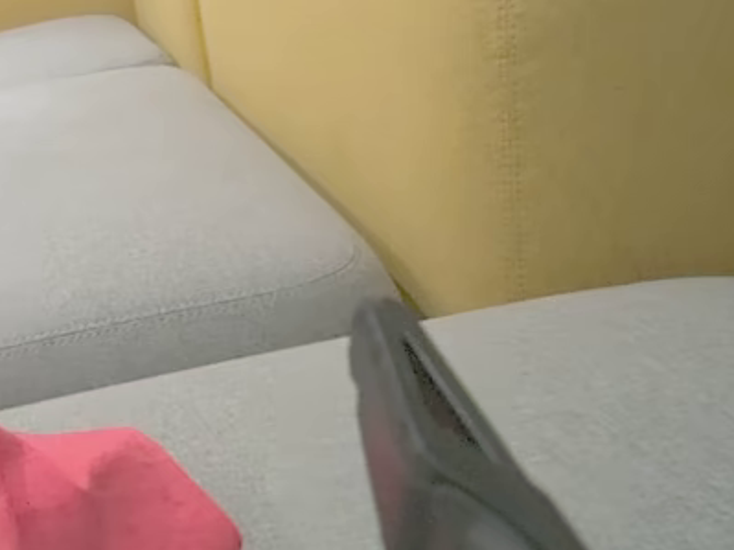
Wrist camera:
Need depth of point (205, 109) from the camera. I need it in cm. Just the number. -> 117.3
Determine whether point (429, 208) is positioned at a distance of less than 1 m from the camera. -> Yes
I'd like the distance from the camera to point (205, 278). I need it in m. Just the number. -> 0.672
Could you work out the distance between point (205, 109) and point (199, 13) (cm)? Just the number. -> 48.7
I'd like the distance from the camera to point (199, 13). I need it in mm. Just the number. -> 1584
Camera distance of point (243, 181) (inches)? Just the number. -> 33.4
